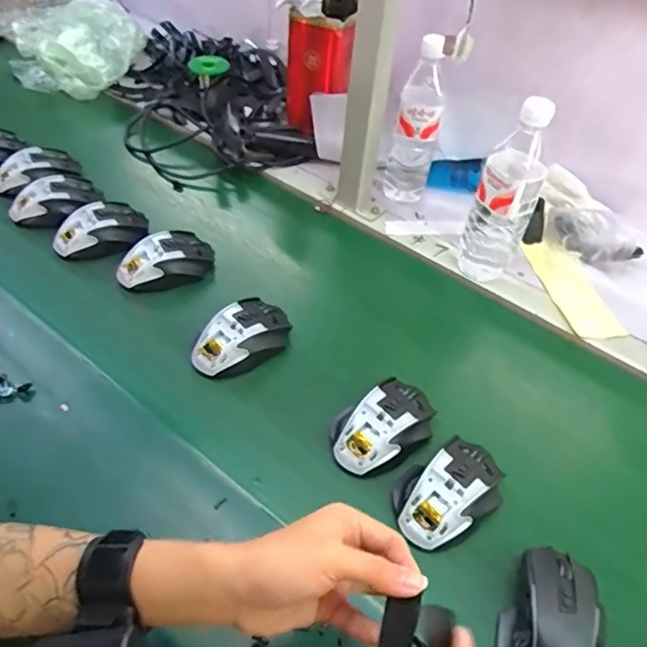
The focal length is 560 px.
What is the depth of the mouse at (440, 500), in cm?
50.6
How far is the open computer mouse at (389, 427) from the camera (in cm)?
55.1
